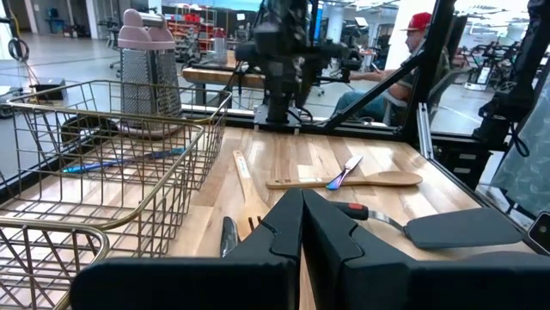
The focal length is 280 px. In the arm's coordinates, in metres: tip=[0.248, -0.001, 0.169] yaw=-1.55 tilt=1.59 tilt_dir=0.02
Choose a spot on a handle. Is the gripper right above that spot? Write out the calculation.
Handle: at (356, 210)
Going straight down, the gripper lands: below the image
Offset right in the image ~ 0.112 m
Offset up in the image ~ 0.248 m
Image right, in the arm's axes = (cos(yaw), sin(yaw)) = (cos(-1.55), sin(-1.55)) = (0.021, -1.000)
Image up, in the arm's axes = (-sin(yaw), cos(yaw)) = (1.000, 0.021)
Move = offset right * image right + offset up * image up = 0.112 * (0.021, -1.000) + 0.248 * (1.000, 0.021) = (0.250, -0.107) m
New position = tip + move = (0.248, -0.001) + (0.250, -0.107) = (0.498, -0.108) m
Length of the move = sqrt(0.250**2 + (-0.107)**2) = 0.272 m
Lined up (within 0.02 m)? 0.272 >= 0.02, so no
